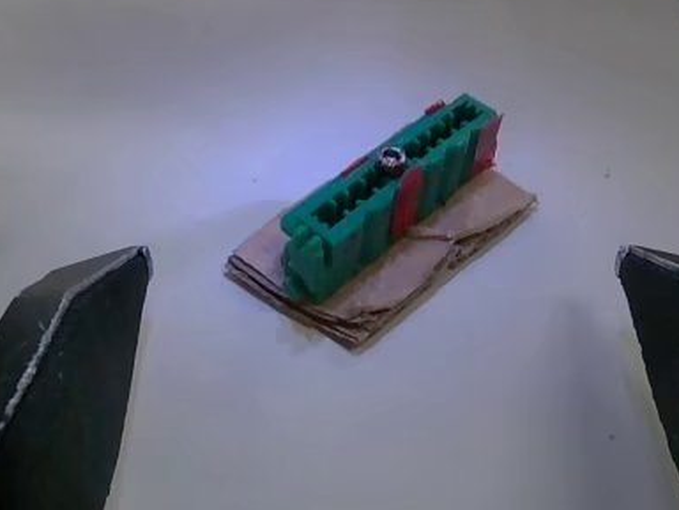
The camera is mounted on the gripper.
<question>Where in the image can you see the green block?</question>
<answer>(391,193)</answer>
<question>For this image, is the point at (218,388) less than 6 cm away from the camera?</question>
<answer>No</answer>
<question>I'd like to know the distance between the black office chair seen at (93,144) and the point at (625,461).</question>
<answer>There isn't a black office chair in this view.</answer>
